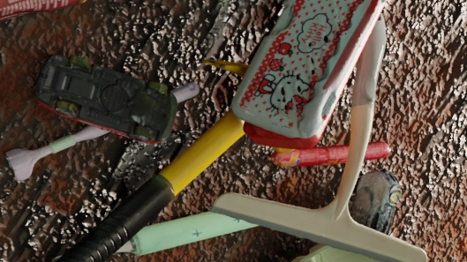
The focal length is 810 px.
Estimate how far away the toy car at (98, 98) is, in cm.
68.5
